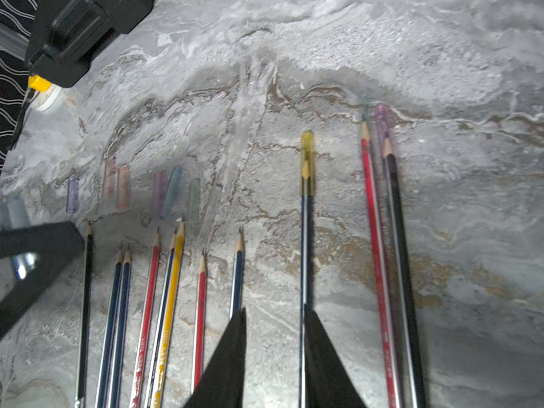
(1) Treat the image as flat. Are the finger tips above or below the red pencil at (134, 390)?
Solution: above
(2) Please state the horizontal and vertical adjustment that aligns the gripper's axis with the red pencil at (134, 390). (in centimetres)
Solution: 12.0 centimetres to the left / 14.8 centimetres down
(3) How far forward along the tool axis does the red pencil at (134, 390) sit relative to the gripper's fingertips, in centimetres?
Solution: 5.0 centimetres
